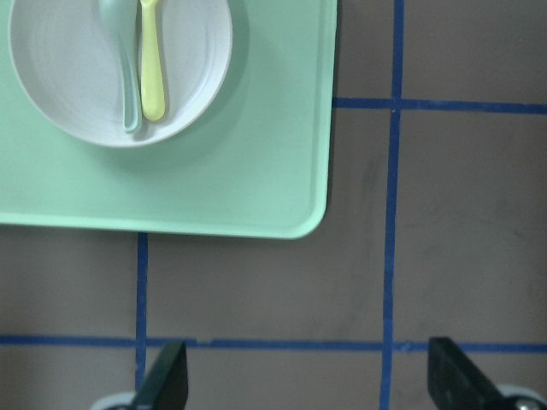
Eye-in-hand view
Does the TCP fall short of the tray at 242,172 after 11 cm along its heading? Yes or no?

Yes.

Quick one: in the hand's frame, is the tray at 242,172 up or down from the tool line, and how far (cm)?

6.6 cm up.

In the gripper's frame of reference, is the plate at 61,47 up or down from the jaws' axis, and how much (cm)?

18.5 cm up.

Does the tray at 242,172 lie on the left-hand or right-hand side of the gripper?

Left.

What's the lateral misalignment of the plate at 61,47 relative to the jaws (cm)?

21.5 cm left.

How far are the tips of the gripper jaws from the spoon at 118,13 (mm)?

345 mm.

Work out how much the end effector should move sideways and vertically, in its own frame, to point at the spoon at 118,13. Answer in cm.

15.7 cm left and 21.2 cm up.

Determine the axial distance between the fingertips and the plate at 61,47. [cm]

23.0 cm.

